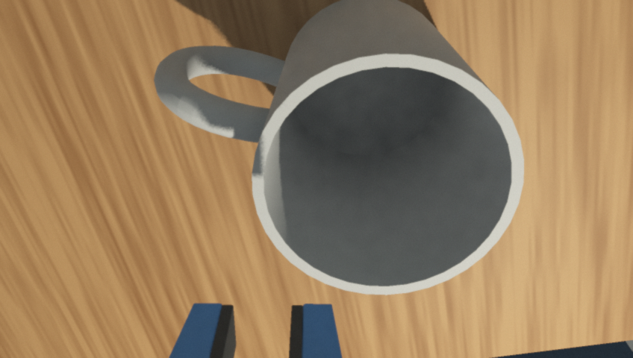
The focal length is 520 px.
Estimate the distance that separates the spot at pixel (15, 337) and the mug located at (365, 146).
222mm

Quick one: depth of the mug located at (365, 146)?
227mm

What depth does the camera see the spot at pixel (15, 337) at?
290mm

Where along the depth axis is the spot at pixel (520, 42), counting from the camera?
209mm

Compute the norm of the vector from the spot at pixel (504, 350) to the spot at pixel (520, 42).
166mm

